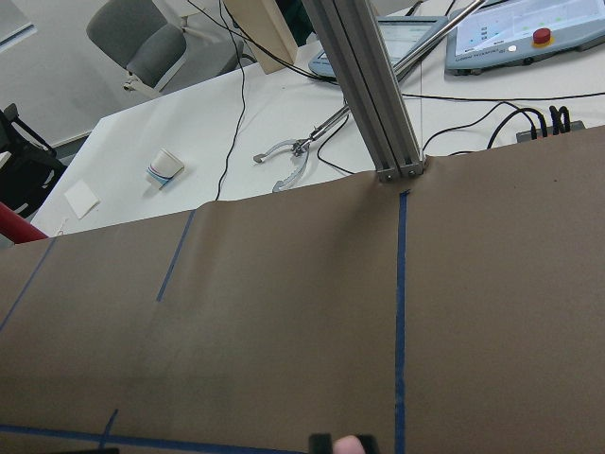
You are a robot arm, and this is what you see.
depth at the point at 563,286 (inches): 17.5
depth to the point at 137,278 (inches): 29.4
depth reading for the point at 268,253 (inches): 25.7
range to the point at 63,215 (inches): 49.7
